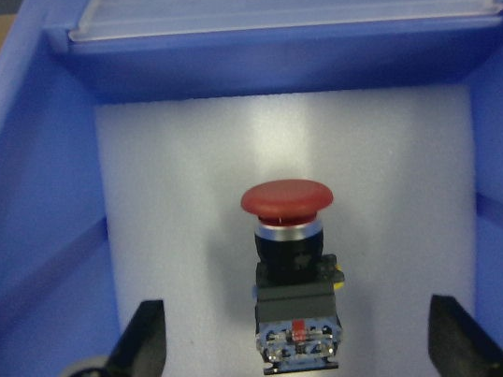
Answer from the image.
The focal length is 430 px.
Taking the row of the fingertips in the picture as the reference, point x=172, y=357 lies below it.
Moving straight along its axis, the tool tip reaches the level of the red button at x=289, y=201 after 1 inch.
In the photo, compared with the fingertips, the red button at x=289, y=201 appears higher.
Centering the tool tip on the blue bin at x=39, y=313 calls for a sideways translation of 4 inches left.
